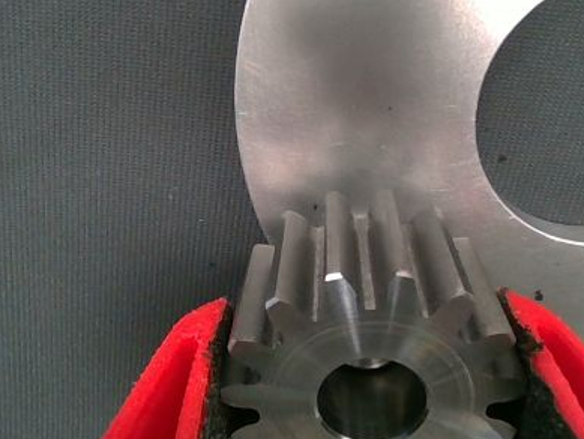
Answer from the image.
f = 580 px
Query: Which of the two, the surface at (221, 113) or the surface at (491, 402), is further from the camera?
Result: The surface at (221, 113).
Query: How much more distant than the surface at (476, 319) is the surface at (335, 181)? In cm, please. Write numbers in words.
Result: Three centimetres.
Query: What's the distance from my viewpoint to the surface at (212, 39)? In cm, please. Write numbers in words.
Result: Eleven centimetres.
